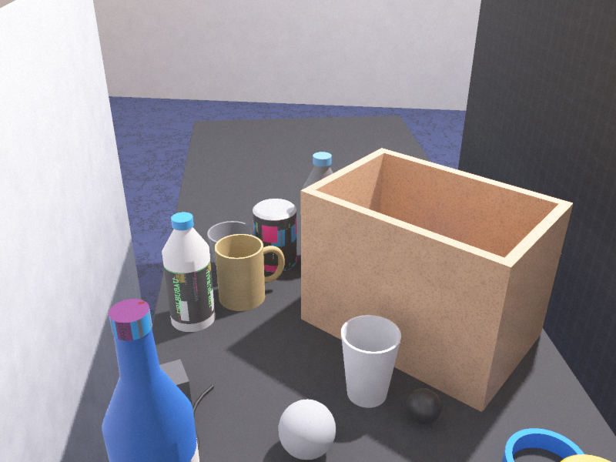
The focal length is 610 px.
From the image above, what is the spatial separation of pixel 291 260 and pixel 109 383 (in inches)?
30.59

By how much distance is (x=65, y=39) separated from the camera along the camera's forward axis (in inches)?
51.34

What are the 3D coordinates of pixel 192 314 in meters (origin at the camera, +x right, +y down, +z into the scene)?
(-0.171, 0.123, 0.895)

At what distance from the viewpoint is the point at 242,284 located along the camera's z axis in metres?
0.931

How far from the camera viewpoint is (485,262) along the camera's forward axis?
0.684 meters

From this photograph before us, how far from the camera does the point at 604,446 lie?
2.386ft

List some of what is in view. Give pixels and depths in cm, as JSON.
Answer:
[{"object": "can", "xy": [276, 231], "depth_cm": 100.5}, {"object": "bottle", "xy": [145, 396], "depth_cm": 48.3}, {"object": "mug", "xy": [243, 272], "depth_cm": 92.1}, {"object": "ball", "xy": [306, 430], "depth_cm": 67.4}]

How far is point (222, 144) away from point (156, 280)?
0.815 meters

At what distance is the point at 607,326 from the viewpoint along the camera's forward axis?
1.104 meters

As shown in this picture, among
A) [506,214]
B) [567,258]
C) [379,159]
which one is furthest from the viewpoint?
[567,258]

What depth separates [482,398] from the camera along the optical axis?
76.5 cm

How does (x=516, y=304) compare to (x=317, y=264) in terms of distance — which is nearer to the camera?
(x=516, y=304)

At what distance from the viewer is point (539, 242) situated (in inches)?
28.60

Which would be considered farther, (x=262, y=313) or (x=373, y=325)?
(x=262, y=313)

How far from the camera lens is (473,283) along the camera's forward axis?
706 millimetres

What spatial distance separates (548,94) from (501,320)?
2.487ft

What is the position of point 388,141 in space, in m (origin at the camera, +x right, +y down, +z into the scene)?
(0.210, -0.235, 1.590)

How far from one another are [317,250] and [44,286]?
566 mm
